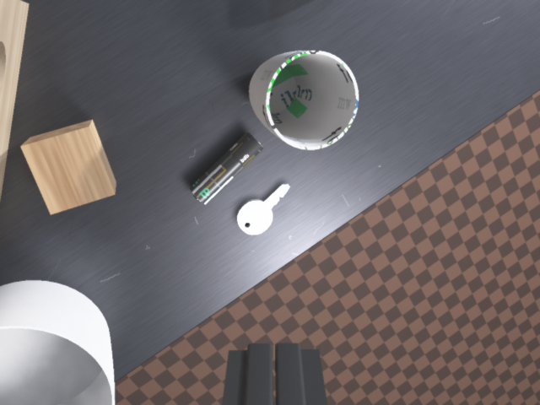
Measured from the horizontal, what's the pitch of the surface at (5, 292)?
85 deg

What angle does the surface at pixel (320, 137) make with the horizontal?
89 deg

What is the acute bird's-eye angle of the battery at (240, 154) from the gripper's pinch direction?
41 deg

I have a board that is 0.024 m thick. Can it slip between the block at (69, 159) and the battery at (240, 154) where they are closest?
yep

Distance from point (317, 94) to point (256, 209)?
0.084 m

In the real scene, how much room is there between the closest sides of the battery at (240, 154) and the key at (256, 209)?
0.020 m

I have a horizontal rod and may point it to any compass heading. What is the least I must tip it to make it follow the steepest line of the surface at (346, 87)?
89 deg

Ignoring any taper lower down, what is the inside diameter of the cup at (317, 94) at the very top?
0.044 m

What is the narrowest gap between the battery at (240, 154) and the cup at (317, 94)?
0.013 m

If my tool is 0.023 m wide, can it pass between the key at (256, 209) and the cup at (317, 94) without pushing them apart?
yep

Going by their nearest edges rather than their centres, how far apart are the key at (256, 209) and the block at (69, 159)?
0.077 m

